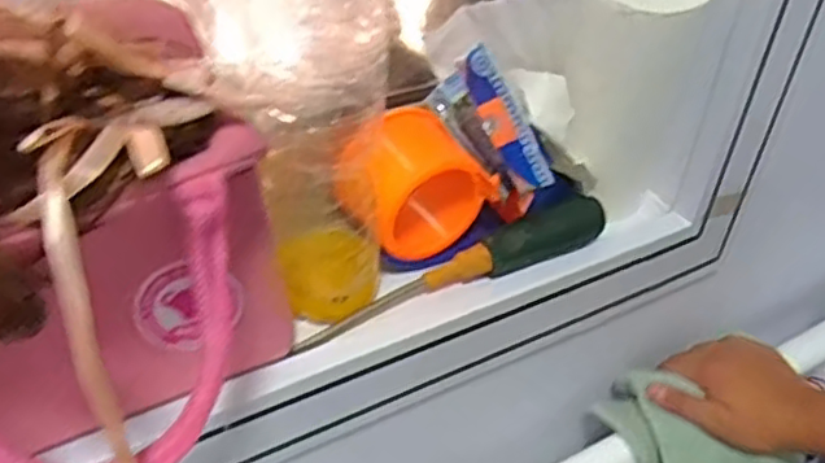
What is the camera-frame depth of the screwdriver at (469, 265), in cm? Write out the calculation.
Edges: (292, 347), (604, 225)
Physical size across the line of sight: about 20.2 cm
Apparent size = sqrt((604 - 292)^2 + (347 - 225)^2) = 335 px
Focal length: about 790 px
Depth = focal length * physical size / apparent size = 790 * 20.2 / 335 = 47.6 cm
